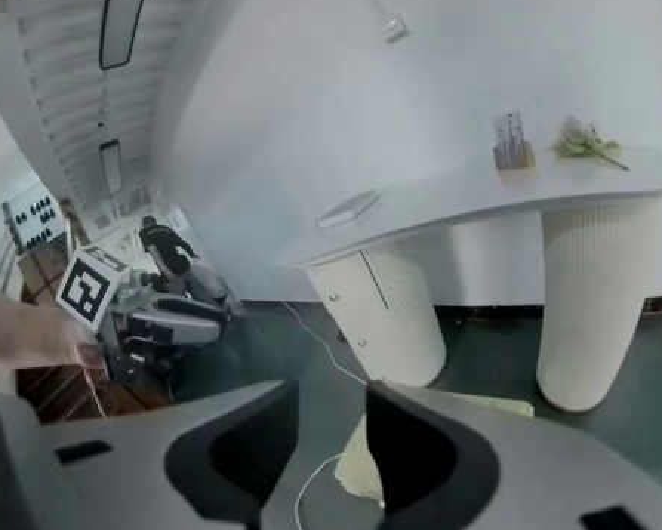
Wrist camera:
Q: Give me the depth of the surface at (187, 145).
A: Roughly 1.845 m from the viewpoint.
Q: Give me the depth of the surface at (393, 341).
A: Roughly 0.758 m from the viewpoint.
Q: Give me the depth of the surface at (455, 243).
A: Roughly 0.936 m from the viewpoint.
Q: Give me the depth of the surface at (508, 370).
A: Roughly 0.730 m from the viewpoint.
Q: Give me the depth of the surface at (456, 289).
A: Roughly 1.050 m from the viewpoint.
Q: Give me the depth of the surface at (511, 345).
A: Roughly 0.809 m from the viewpoint.
